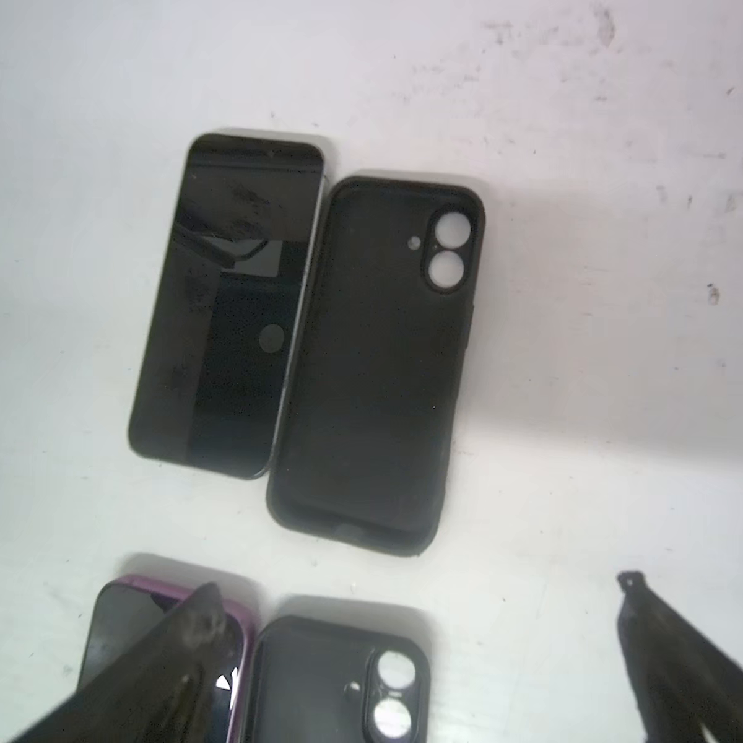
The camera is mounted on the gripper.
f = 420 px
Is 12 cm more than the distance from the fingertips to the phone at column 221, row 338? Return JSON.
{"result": false}
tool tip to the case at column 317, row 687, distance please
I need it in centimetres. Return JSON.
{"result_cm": 11.4}
